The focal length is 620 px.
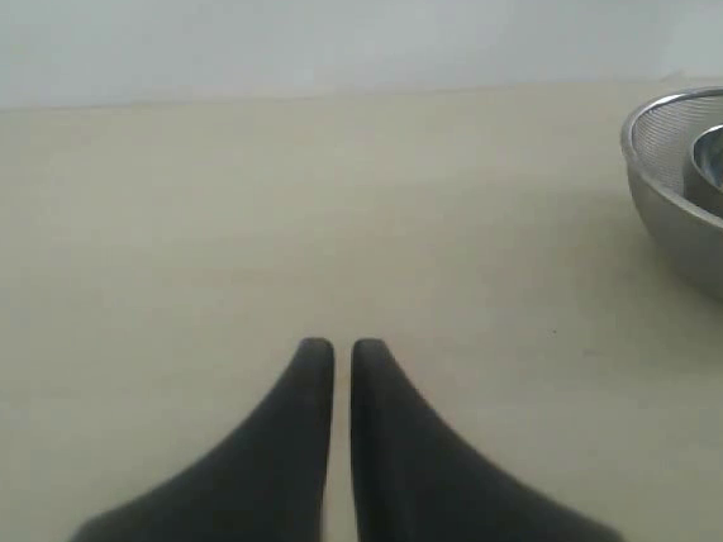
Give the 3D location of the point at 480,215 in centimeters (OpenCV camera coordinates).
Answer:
(8.8, -4.1, 46.0)

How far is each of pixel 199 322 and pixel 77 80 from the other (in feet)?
1.265

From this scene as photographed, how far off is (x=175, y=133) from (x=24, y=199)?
149 millimetres

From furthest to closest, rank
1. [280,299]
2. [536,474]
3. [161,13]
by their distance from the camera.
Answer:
[161,13] > [280,299] > [536,474]

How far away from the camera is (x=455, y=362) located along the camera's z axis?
13.53 inches

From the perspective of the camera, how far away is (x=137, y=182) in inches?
20.09

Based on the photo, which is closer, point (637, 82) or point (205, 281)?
point (205, 281)

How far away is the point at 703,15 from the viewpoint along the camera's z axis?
62.9 centimetres

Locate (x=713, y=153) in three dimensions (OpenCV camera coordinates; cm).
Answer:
(23.4, -7.8, 41.9)

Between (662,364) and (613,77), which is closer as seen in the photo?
(662,364)

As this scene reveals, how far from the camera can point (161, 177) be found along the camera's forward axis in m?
0.517

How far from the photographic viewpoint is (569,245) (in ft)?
1.399

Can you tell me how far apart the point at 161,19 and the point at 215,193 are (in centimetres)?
21.9

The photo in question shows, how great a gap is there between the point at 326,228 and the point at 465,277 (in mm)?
111

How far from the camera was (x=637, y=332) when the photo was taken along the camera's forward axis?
1.181 feet

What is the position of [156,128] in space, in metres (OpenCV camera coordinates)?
(-0.198, -0.138, 0.596)

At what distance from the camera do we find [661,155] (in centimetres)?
41.6

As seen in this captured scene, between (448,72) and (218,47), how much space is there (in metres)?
0.239

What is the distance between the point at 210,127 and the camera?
0.597 m

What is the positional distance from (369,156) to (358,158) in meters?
0.010

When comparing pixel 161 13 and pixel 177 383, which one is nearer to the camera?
pixel 177 383

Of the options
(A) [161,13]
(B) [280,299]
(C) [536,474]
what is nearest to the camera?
(C) [536,474]

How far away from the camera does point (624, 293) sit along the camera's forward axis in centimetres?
38.6
